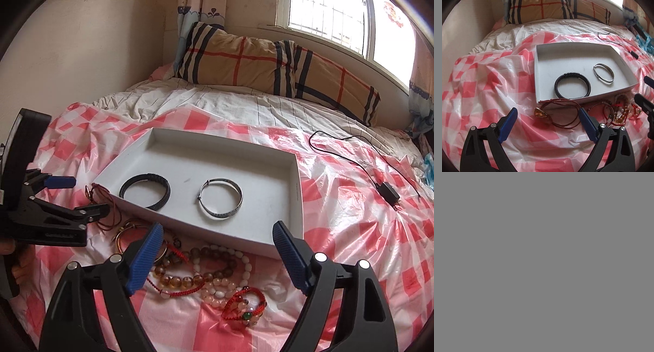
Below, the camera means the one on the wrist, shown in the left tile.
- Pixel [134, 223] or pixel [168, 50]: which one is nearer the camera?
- Pixel [134, 223]
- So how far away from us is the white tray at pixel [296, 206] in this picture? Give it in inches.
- Roughly 8.2 in
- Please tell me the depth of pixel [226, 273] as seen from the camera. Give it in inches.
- Roughly 6.2 in
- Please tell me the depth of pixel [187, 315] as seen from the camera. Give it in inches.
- Roughly 4.6 in
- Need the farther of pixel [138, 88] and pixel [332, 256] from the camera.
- Pixel [138, 88]
